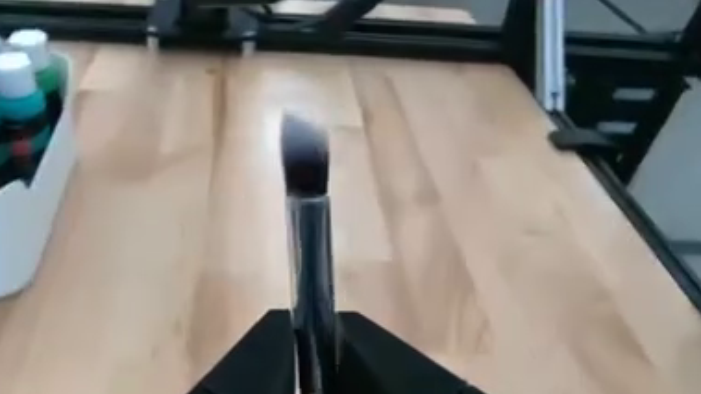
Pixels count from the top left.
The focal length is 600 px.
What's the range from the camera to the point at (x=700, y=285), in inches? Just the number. 18.1
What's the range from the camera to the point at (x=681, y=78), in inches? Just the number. 31.1
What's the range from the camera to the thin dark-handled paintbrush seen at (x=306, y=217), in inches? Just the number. 3.8
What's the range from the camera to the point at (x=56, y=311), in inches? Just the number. 13.5
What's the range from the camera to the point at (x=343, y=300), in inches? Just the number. 15.4
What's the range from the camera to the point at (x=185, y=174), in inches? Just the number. 18.9
